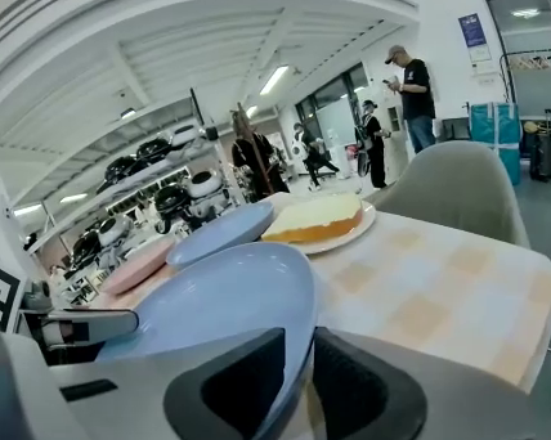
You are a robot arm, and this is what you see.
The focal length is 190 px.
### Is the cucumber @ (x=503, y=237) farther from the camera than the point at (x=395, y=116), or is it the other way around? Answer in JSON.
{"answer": null}

